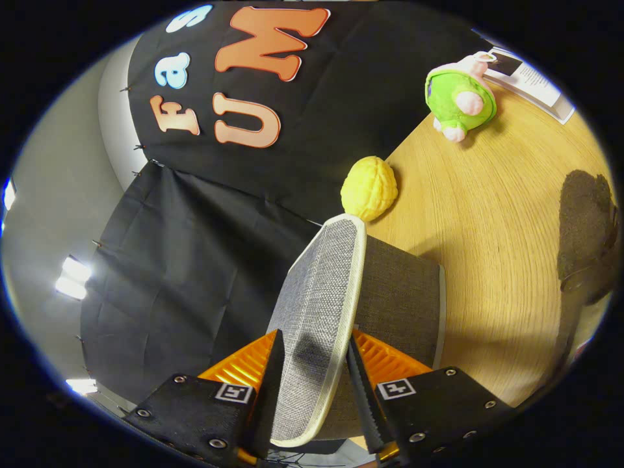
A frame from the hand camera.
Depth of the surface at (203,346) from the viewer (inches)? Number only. 29.9
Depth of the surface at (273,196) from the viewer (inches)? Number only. 43.3
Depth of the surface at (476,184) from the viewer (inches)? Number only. 9.3
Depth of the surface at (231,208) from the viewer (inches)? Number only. 41.5
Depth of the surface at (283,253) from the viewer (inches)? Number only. 40.2
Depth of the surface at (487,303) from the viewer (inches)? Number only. 6.3
